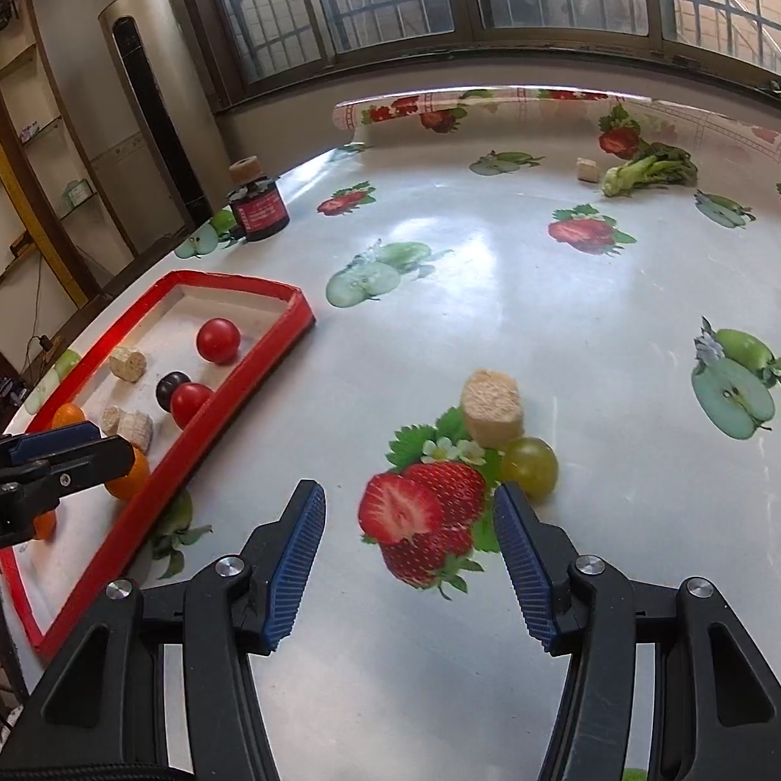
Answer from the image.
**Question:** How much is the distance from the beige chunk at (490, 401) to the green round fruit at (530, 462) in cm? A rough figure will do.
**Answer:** 3 centimetres.

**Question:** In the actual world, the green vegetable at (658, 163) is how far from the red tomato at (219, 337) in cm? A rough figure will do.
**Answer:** 46 centimetres.

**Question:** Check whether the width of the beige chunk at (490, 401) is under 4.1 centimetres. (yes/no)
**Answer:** Yes.

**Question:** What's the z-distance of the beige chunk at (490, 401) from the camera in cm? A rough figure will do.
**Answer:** 17 centimetres.

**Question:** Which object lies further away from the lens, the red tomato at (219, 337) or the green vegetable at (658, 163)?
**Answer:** The green vegetable.

